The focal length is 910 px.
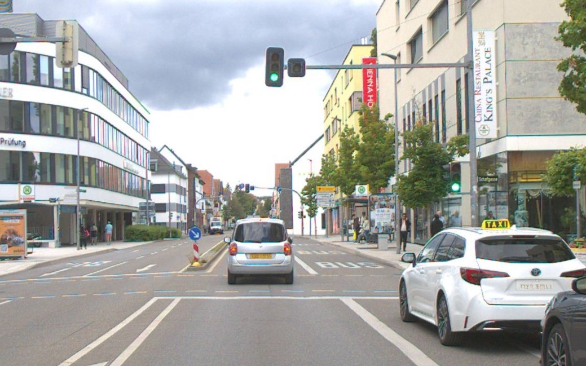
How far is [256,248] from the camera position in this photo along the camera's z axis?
21703 mm

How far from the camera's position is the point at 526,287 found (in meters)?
10.7

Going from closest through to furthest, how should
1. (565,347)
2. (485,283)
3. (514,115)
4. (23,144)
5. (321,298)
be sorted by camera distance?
(565,347), (485,283), (321,298), (514,115), (23,144)

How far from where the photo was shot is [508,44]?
104 ft

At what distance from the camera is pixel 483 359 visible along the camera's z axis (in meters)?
10.3

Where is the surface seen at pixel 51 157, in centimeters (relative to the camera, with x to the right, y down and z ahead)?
(-1912, -198, 7192)

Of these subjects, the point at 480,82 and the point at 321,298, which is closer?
the point at 321,298

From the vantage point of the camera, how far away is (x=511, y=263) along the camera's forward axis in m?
10.7

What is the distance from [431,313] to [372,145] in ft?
108

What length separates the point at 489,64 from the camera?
32529 millimetres

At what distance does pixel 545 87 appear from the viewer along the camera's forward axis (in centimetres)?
3163

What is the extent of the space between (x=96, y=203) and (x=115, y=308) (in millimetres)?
51928

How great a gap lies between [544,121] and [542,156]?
114cm

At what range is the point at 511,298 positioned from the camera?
10608mm

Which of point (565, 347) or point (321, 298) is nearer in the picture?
point (565, 347)

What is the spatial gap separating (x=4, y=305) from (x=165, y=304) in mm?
3851

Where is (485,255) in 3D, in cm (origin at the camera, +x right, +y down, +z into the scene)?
(229, 83, 1085)

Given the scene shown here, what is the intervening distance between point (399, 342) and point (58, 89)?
65573mm

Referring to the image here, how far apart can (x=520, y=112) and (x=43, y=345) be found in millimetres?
23399

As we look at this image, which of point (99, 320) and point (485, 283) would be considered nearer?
point (485, 283)

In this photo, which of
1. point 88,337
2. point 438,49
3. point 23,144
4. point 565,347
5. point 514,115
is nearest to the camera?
point 565,347

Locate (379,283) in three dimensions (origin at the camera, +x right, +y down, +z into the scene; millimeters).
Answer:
(2154, 2394, 22581)

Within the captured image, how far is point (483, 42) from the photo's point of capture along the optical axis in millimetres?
32520
